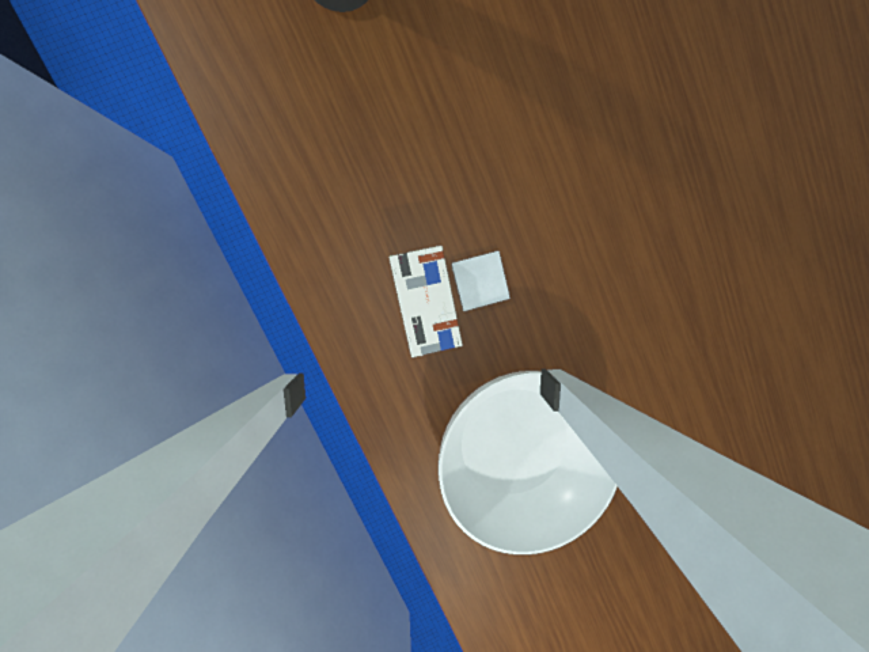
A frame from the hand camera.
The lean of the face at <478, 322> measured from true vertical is 90 degrees.
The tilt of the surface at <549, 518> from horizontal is 60 degrees.
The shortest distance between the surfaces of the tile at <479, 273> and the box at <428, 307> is 13 millimeters.
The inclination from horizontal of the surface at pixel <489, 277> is 0 degrees.
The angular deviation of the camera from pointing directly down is 9 degrees.
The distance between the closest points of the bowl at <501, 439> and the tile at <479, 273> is 93 millimeters.
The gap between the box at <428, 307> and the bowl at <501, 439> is 53 millimeters.
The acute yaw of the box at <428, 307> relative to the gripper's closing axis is 79 degrees.
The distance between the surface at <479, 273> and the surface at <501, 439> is 225 millimeters.
